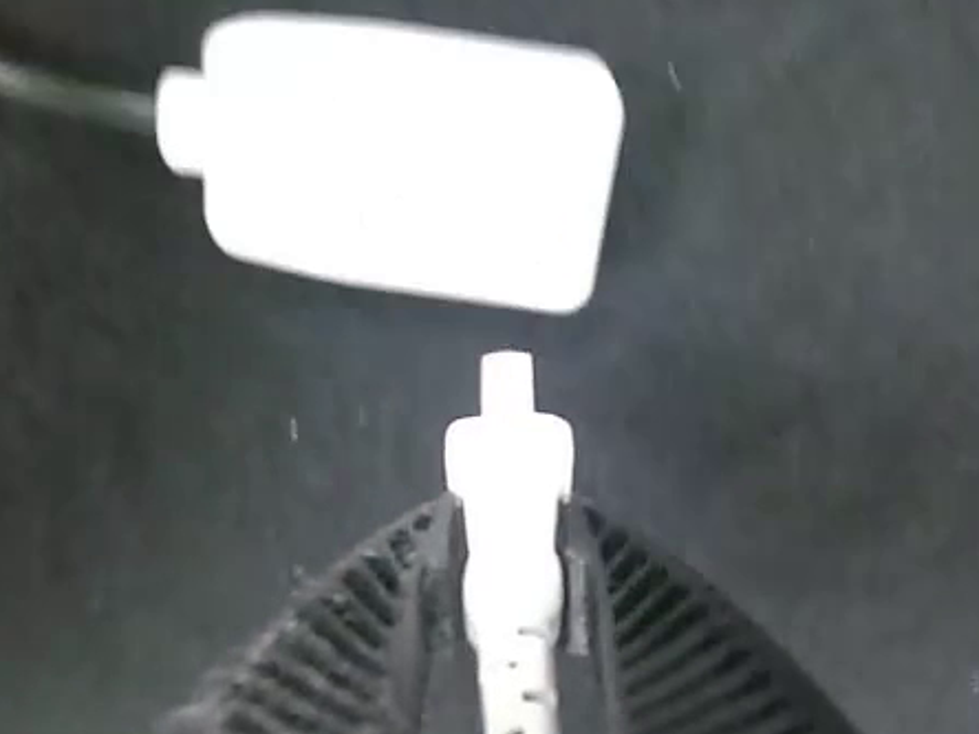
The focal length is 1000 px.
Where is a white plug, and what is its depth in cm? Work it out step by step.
Pixel: (382, 155)
Opposite edges: (158, 123), (610, 187)
Size in pixels = √((610 - 158)² + (187 - 123)²) = 457 px
True size ≈ 5.5 cm
Distance from the camera = focal length × true size / size in pixels = 1000 × 5.5 / 457 = 12.0 cm
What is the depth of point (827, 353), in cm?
14.9
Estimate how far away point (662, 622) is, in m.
0.105
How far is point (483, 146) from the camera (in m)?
0.119
